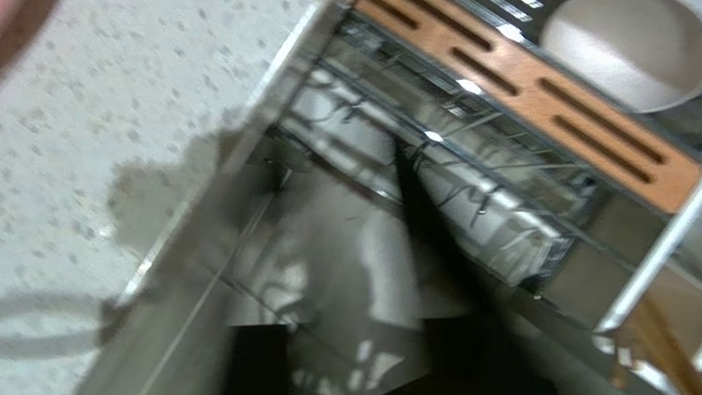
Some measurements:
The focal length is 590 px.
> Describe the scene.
A tilted, blurry view looks down on a metal sink beside a pale speckled counter. A wire rack with a slotted wooden strip sits at the upper right, with a pale rounded dish next to it. Dark, blurred gripper parts reach in from the bottom edge.
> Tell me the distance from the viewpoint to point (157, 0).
16.9 cm.
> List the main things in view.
Speckled counter, metal sink, wire rack, slotted wooden strip, pale rounded dish
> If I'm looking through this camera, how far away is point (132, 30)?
17.1 cm.
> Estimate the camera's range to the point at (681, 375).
42.3 cm.
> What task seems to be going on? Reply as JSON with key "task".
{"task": "possibly handling dishes at a sink"}
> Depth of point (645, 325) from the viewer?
45.1 cm.
